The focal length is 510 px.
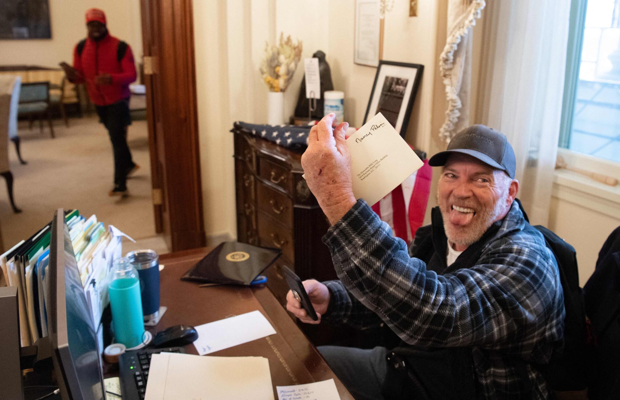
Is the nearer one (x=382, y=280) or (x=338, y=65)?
(x=382, y=280)

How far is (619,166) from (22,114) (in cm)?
736

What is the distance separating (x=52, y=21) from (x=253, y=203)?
23.0 feet

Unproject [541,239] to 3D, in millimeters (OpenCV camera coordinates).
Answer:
(550, 94, 1218)

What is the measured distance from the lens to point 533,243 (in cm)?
118

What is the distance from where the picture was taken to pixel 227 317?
134cm

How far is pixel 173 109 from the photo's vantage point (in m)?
3.15

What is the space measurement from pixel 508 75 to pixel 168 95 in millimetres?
1974

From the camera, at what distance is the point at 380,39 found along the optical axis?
8.43 feet

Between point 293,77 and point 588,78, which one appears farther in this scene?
point 293,77

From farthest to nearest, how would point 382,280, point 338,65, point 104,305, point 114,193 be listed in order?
point 114,193, point 338,65, point 104,305, point 382,280

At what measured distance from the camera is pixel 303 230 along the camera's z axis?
2267 mm

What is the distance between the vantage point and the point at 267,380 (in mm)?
1073

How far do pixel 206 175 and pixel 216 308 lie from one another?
6.93 ft

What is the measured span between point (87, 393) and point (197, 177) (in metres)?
2.72

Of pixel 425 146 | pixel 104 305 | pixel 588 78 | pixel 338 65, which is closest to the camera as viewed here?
pixel 104 305

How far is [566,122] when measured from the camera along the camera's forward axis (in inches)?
79.8

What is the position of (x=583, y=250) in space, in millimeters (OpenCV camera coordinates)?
(1004, 187, 1885)

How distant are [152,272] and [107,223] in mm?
3071

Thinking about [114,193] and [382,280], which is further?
[114,193]

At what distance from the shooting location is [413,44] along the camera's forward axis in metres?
2.32

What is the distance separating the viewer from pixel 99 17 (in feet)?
12.9

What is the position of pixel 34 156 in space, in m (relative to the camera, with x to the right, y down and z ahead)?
(-3.27, -0.51, 6.07)
